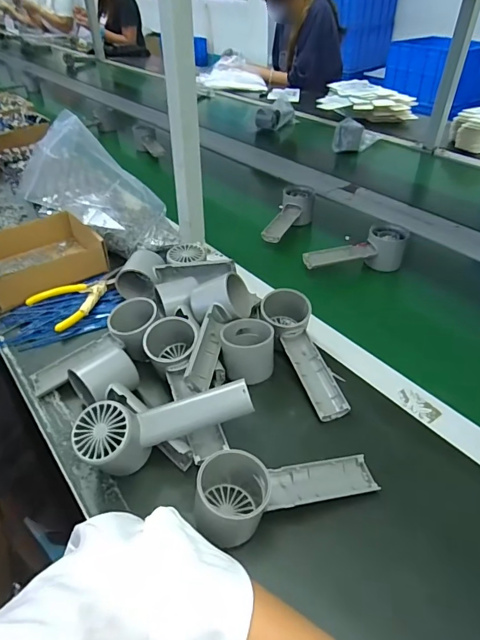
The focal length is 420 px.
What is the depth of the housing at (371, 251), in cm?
63.5
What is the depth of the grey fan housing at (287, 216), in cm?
72.8
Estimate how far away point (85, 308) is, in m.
0.569
